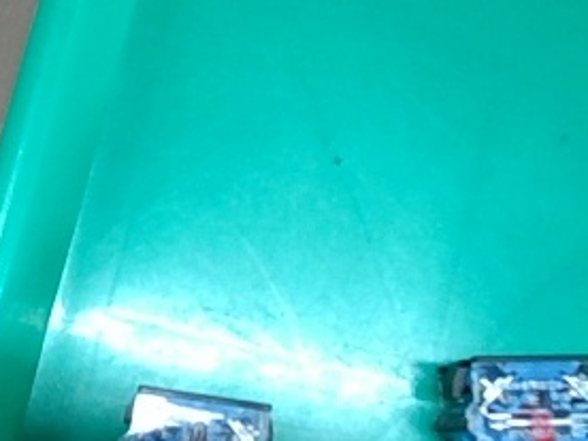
What's the length of the vector from the spot at (250, 390) to the spot at (162, 318)?
[a] 0.7 inches [b] 0.4 inches [c] 0.2 inches [d] 1.2 inches
=> d
What's the length of the vector from the spot at (433, 390) to the spot at (243, 192)?
[a] 5.4 inches [b] 3.0 inches
=> b
What's the length of the vector from the spot at (309, 280) to the spot at (177, 15)?
[a] 2.3 inches [b] 3.4 inches
=> b
what is distance of the spot at (433, 390) to the camera
[a] 1.9 inches [b] 4.2 inches [c] 9.0 inches
=> c
